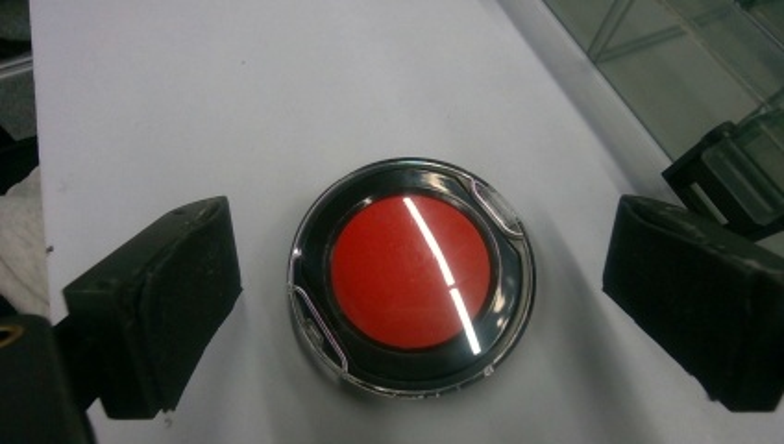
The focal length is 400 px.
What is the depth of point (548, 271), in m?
0.108
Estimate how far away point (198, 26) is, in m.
0.145
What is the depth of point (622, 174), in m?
0.118
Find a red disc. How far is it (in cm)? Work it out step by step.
Pixel: (409, 254)
Edges: (331, 272), (489, 272)
Apparent span = 489 - 331 = 158 px
True span ≈ 4.0 cm
Depth = focal length × true span / apparent span = 400 × 4.0 / 158 = 10.1 cm
